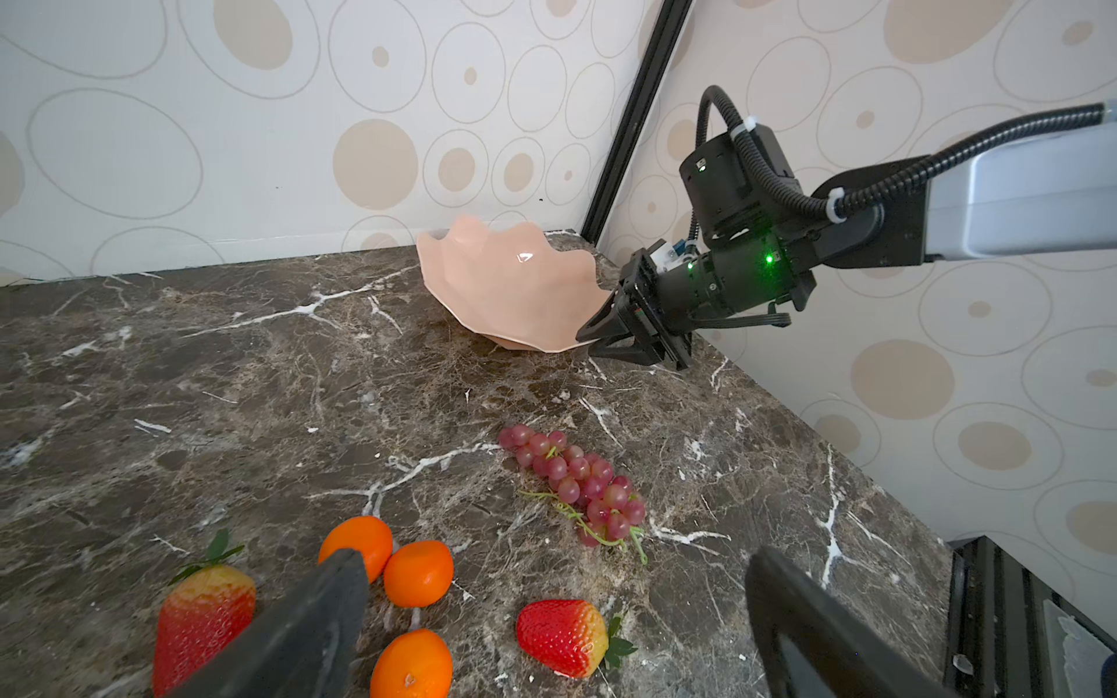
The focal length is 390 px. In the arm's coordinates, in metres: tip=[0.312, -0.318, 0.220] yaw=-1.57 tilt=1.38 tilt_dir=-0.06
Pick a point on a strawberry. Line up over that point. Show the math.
Strawberry: pixel (564, 636)
Where the gripper would land: below the picture
Offset right in the picture ≈ 0.066 m
Offset up in the picture ≈ 0.048 m
Picture right, in the arm's axes = (cos(yaw), sin(yaw)) = (cos(-1.57), sin(-1.57)) = (0.001, -1.000)
Picture up, in the arm's axes = (-sin(yaw), cos(yaw)) = (1.000, 0.001)
Move = offset right × picture right + offset up × picture up = 0.066 × (0.001, -1.000) + 0.048 × (1.000, 0.001) = (0.048, -0.066) m
Target = tip + move = (0.312, -0.318) + (0.048, -0.066) = (0.360, -0.384) m
Length of the move = √(0.048² + (-0.066)²) = 0.082 m
Lined up to begin with (within 0.02 m)? 0.082 ≥ 0.02, so no
